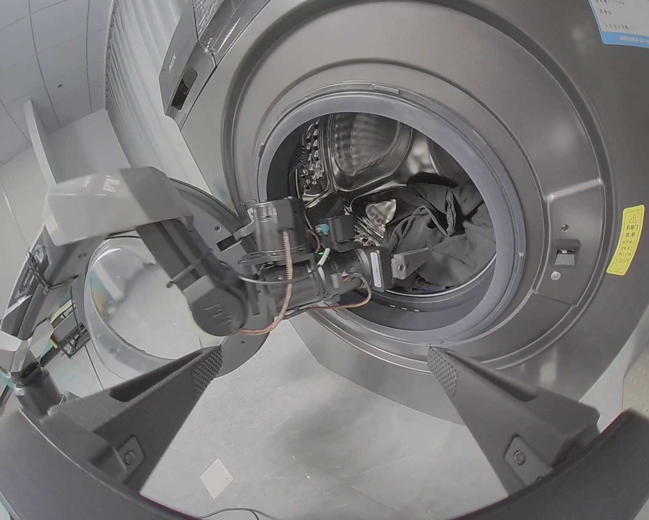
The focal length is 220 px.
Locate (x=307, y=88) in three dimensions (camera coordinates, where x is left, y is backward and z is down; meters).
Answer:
(0.015, -0.158, -0.148)

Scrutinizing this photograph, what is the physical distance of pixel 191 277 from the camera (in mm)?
190

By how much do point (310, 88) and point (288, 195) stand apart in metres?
0.181

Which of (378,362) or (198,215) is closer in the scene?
(198,215)

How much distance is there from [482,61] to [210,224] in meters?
0.362

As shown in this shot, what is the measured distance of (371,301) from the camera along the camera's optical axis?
0.369 m

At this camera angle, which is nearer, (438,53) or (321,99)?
(438,53)

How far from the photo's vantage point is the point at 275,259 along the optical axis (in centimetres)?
22.4

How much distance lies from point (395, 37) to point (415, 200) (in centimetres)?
31.3

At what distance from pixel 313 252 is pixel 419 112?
0.174 m

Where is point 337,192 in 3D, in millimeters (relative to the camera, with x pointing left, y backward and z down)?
(-36, -583, -183)

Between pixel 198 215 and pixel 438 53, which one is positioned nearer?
pixel 438 53

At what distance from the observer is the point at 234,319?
0.207m

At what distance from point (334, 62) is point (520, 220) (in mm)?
180

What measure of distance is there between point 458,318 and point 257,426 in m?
0.633

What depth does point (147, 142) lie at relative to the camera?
164.0 centimetres

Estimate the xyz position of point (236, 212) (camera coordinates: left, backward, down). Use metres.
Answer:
(0.151, -0.357, -0.079)

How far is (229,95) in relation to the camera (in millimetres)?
201

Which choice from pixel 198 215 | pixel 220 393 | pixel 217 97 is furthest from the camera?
pixel 220 393

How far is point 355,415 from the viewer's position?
502mm

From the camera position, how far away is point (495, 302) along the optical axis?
0.176m

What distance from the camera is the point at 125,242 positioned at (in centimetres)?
28.2

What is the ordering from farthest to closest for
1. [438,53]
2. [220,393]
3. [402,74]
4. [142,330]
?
[220,393] → [142,330] → [402,74] → [438,53]
